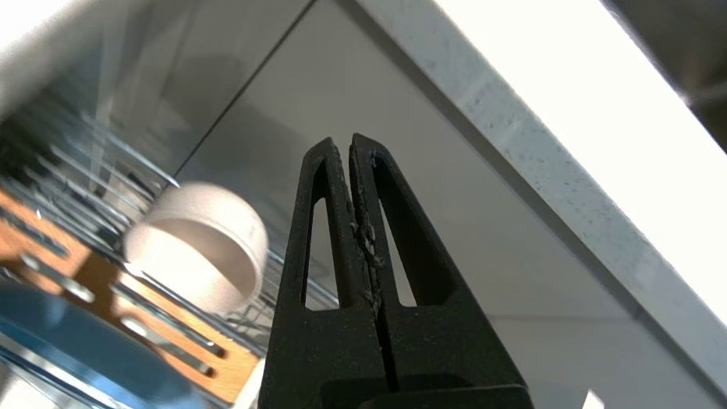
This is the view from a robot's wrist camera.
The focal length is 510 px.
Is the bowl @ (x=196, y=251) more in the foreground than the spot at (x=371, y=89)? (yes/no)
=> No.
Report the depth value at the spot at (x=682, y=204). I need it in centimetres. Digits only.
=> 30.6
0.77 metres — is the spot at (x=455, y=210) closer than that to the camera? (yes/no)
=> Yes.
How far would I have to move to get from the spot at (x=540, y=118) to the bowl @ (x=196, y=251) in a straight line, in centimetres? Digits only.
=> 29.5
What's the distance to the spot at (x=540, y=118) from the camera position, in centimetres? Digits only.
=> 27.6
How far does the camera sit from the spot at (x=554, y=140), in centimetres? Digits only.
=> 27.9
